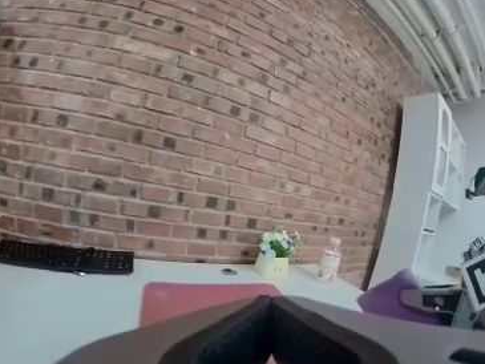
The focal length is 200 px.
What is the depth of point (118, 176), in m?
0.548
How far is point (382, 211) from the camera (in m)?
1.304
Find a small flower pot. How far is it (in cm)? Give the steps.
Pixel: (270, 269)
Endpoints: (255, 265), (288, 271)
Size in the image = √((288 - 255)² + (271 - 265)²) = 34 px
Physical size ≈ 12.6 cm
Distance from the camera = focal length · physical size / size in the image = 200 · 12.6 / 34 = 74.1 cm
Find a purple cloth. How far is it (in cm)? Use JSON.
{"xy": [380, 300], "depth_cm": 32.4}
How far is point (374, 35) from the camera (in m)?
1.069
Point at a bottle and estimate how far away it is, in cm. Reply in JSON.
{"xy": [330, 265], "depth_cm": 73.3}
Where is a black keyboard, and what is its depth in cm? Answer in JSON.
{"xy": [93, 258], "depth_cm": 45.1}
